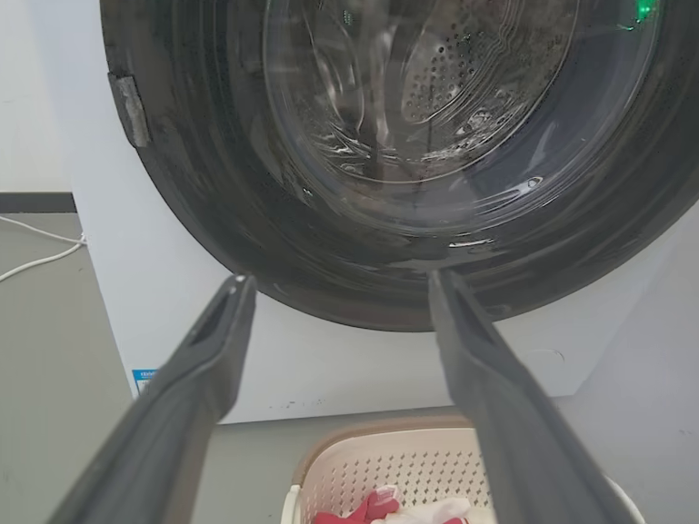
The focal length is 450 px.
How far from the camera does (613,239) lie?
17.03 inches

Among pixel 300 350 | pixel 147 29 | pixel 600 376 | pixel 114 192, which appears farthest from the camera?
pixel 600 376

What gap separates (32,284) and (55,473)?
419 mm

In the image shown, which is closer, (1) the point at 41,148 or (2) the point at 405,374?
(2) the point at 405,374

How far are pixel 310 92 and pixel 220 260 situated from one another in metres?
0.169

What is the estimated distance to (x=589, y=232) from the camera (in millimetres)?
432

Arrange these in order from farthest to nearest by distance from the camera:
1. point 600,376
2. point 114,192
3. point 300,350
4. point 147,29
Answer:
point 600,376, point 300,350, point 114,192, point 147,29

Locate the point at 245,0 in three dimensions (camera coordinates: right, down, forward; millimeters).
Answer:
(-71, -181, 304)

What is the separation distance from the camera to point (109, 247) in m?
0.408

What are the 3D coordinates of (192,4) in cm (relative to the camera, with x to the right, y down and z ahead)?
(-10.3, -17.0, 28.8)

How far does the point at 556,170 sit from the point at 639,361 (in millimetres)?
538

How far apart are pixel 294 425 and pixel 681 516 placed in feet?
1.714

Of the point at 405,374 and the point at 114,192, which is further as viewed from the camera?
the point at 405,374

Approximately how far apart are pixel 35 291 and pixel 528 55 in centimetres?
88.2

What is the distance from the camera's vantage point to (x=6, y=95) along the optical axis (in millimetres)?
857

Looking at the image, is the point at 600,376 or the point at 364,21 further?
the point at 600,376

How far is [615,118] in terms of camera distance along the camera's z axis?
38.6 cm

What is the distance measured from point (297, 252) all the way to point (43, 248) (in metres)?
0.771

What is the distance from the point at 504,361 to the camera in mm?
75

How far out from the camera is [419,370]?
58.9cm

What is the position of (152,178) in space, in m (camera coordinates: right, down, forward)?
(-0.151, -0.064, 0.341)

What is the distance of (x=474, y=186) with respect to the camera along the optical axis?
462 millimetres

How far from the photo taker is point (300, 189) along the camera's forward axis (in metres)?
0.403
